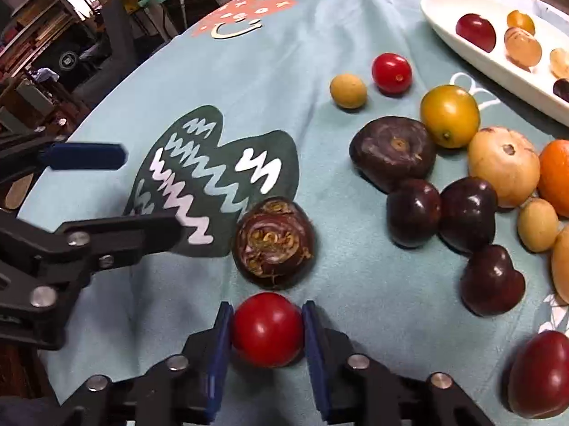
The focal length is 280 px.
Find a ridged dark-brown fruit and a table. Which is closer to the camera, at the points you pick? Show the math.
Ridged dark-brown fruit: pixel (275, 243), depth ≈ 12.1 cm
Table: pixel (164, 80), depth ≈ 25.8 cm
Compare the depths: 12.1 < 25.8
Answer: ridged dark-brown fruit
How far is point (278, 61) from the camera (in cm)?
20.8
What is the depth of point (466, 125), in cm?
11.1
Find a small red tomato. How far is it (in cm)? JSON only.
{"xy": [267, 329], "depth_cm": 10.2}
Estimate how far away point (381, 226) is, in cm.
12.9
